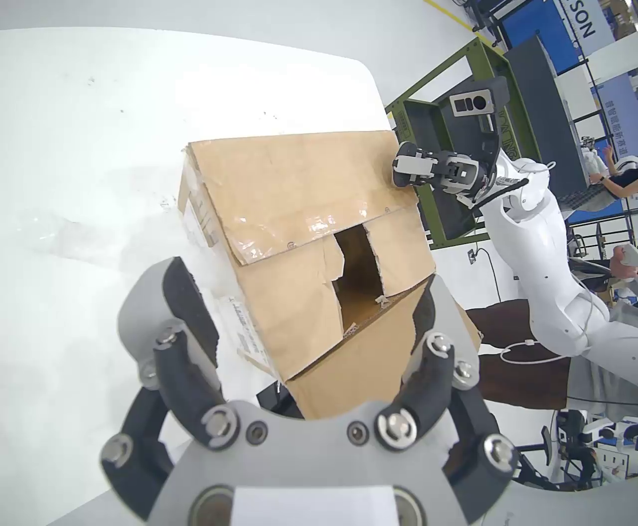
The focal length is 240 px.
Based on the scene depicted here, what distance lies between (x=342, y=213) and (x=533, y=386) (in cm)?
92.0

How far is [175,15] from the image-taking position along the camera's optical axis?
94.7 cm

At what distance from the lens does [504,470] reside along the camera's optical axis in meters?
0.060

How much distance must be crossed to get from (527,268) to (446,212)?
31.05 inches

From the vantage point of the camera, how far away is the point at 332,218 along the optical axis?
0.909 feet

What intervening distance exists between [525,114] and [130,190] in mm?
1373

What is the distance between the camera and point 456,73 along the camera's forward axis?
7.845 ft

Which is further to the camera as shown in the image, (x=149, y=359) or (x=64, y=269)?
(x=64, y=269)

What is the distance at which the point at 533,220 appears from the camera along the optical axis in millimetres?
375

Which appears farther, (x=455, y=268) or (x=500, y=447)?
(x=455, y=268)

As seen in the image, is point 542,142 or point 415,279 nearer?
point 415,279

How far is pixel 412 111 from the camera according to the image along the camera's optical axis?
1.027 meters

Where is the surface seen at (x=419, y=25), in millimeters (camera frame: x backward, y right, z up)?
(-2222, 1100, 2436)

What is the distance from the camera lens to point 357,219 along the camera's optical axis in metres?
0.298

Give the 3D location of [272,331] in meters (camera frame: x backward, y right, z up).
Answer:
(-0.229, -0.037, -0.064)

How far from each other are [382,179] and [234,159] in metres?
0.210

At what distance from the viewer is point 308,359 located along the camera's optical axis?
24.6cm

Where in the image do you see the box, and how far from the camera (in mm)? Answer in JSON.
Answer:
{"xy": [299, 198], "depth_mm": 257}
